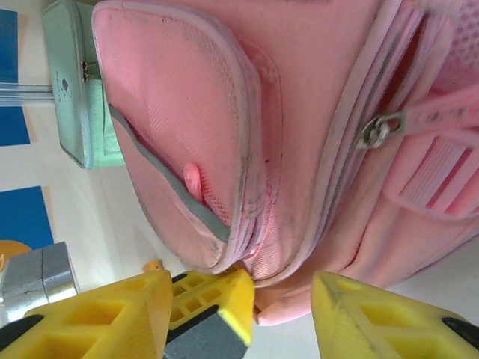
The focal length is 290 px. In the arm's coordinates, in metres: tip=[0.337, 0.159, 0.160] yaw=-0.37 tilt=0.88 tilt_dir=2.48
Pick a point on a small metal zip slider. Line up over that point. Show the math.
Small metal zip slider: pixel (90, 69)
Spot straight below the gripper: (290, 261)
Offset right in the image ≈ -0.412 m
Offset up in the image ≈ 0.109 m
Image right, in the arm's axes = (cos(yaw), sin(yaw)) = (cos(-0.37), sin(-0.37)) = (0.932, -0.362)
Image up, in the arm's axes = (-sin(yaw), cos(yaw)) = (0.362, 0.932)
Move = offset right · image right + offset up · image up = -0.412 · (0.932, -0.362) + 0.109 · (0.362, 0.932) = (-0.345, 0.251) m
Goal = tip + move = (0.337, 0.159) + (-0.345, 0.251) = (-0.008, 0.410) m
Distance to move = √((-0.345)² + 0.251²) = 0.427 m
Lined up before moving (within 0.02 m)? 0.427 ≥ 0.02, so no
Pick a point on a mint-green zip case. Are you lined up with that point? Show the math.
Mint-green zip case: pixel (87, 134)
Spot straight below the gripper: (290, 261)
Offset right in the image ≈ -0.427 m
Offset up in the image ≈ 0.015 m
Image right, in the arm's axes = (cos(yaw), sin(yaw)) = (cos(-0.37), sin(-0.37)) = (0.932, -0.362)
Image up, in the arm's axes = (-sin(yaw), cos(yaw)) = (0.362, 0.932)
Move = offset right · image right + offset up · image up = -0.427 · (0.932, -0.362) + 0.015 · (0.362, 0.932) = (-0.393, 0.169) m
Goal = tip + move = (0.337, 0.159) + (-0.393, 0.169) = (-0.056, 0.328) m
Distance to move = √((-0.393)² + 0.169²) = 0.428 m
Lined up (within 0.02 m)? 0.428 ≥ 0.02, so no
